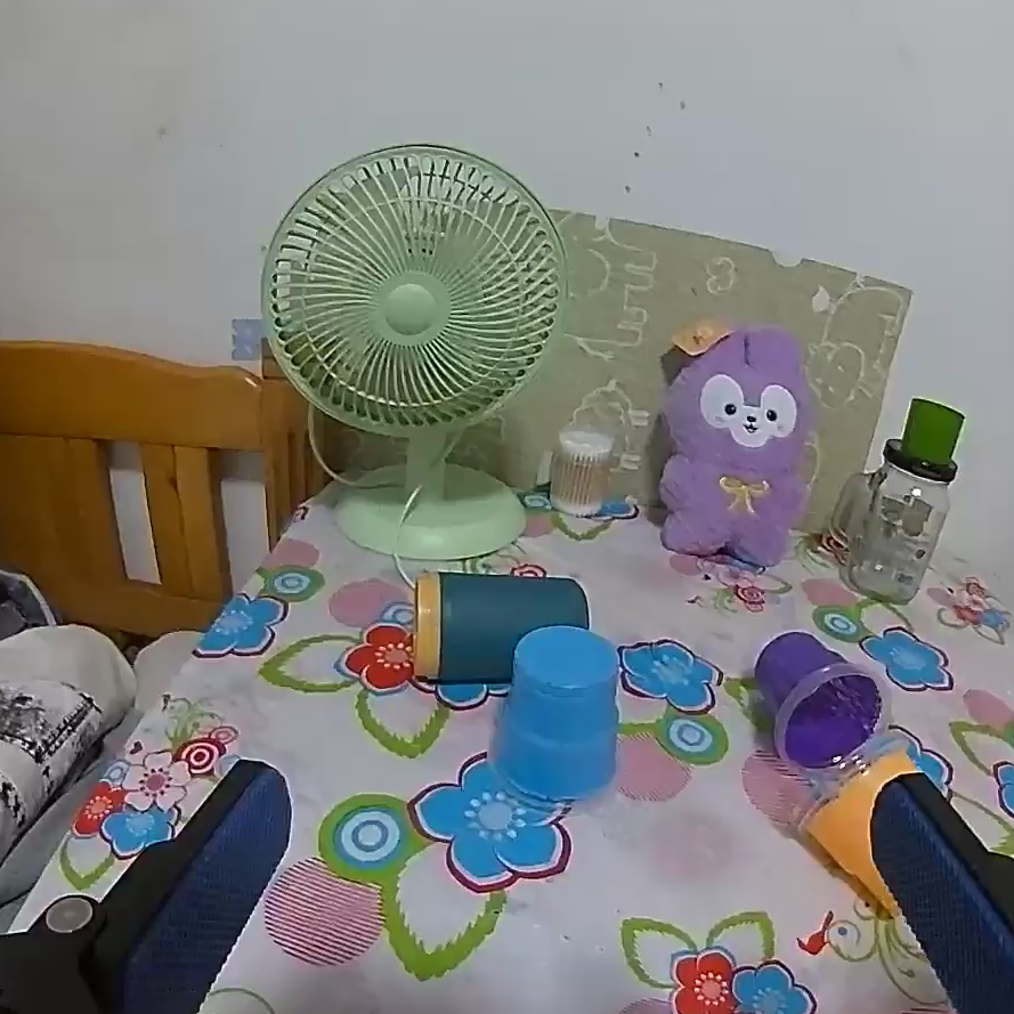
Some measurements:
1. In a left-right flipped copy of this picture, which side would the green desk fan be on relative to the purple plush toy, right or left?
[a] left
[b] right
b
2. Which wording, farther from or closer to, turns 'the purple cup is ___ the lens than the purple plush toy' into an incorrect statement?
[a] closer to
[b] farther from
b
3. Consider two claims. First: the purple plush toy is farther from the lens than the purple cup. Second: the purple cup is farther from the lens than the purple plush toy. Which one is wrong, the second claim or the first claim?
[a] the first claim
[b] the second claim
b
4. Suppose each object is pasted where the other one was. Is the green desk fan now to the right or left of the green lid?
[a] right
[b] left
a
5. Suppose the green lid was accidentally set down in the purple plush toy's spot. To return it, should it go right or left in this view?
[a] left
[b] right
b
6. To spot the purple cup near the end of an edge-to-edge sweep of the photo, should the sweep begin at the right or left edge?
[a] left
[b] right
a
